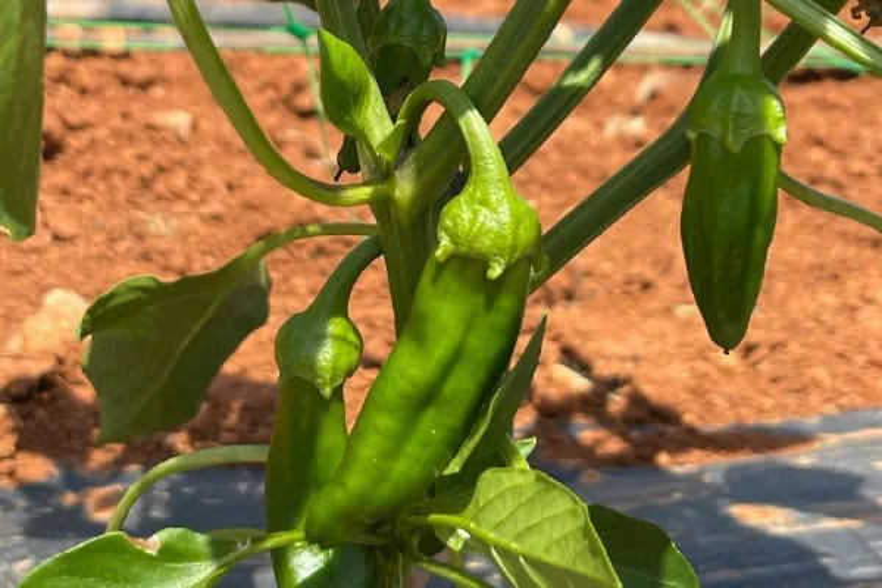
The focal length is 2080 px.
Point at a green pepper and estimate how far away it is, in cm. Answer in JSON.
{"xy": [437, 341], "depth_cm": 46.6}
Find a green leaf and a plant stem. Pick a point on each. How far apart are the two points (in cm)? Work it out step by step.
Green leaf: pixel (169, 343), depth ≈ 58.3 cm
Plant stem: pixel (184, 466), depth ≈ 56.2 cm
Offset in the image plane ≈ 3.4 cm
Depth offset = 58.3 − 56.2 = 2.1 cm
Distance = √(offset in the image plane² + depth offset²) = √(3.4² + 2.1²) = 4.0 cm
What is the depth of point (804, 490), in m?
0.811
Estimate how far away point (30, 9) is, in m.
0.450
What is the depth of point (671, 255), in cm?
106.8
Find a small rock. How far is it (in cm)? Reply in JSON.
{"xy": [560, 391], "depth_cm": 89.6}
